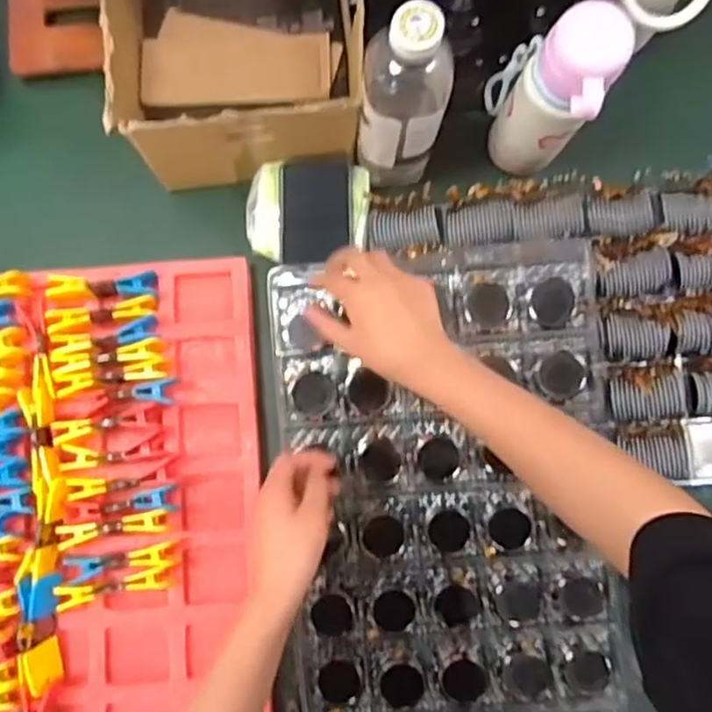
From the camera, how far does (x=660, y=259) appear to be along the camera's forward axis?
2.240 feet

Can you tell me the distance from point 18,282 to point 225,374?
232 mm

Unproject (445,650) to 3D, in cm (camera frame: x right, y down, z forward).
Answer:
(8.3, 28.7, 67.2)

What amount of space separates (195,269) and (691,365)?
0.502 meters

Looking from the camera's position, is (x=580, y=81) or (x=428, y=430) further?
(x=428, y=430)

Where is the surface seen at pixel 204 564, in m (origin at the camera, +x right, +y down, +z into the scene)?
(-0.157, 0.212, 0.679)

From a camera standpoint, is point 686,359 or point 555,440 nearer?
point 555,440

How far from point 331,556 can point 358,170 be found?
389 mm

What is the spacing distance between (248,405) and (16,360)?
245 mm

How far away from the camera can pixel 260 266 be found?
721mm

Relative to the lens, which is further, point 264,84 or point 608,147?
point 608,147

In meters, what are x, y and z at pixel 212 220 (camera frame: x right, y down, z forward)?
(-0.197, -0.181, 0.892)

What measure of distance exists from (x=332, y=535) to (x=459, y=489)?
5.06 inches

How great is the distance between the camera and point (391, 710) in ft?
2.158

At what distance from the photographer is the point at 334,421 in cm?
65.6

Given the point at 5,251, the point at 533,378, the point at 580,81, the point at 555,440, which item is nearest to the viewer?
the point at 555,440

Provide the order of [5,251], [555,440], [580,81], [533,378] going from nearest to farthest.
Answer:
[555,440]
[580,81]
[533,378]
[5,251]

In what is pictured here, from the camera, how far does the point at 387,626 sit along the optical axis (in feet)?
2.065

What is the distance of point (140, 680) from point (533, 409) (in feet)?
1.532

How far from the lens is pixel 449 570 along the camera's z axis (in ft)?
2.178

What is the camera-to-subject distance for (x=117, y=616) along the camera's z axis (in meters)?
0.655

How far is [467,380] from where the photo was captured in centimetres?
51.3

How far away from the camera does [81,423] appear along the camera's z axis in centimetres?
64.4
